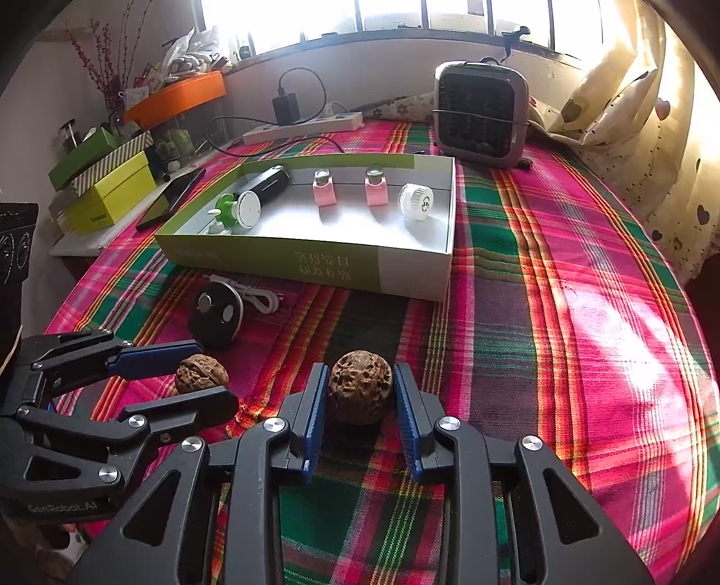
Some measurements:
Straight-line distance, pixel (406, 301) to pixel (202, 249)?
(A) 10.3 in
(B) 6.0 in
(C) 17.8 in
(B) 6.0 in
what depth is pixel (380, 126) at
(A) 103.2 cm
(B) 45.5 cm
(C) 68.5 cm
(B) 45.5 cm
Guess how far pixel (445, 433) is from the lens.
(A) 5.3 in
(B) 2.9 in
(B) 2.9 in
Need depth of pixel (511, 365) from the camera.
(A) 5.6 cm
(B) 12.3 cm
(B) 12.3 cm
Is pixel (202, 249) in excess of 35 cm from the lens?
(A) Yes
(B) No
(B) No
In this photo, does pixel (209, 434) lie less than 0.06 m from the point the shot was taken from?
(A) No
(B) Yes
(A) No
